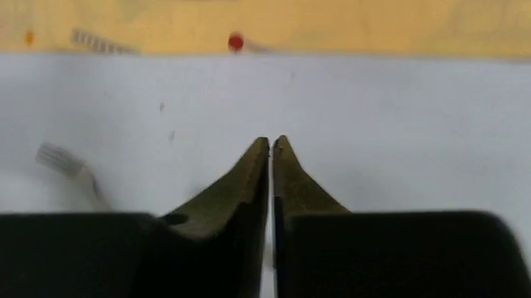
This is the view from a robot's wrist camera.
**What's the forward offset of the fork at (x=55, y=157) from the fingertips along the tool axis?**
131 mm

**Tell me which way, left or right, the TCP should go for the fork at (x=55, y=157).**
left

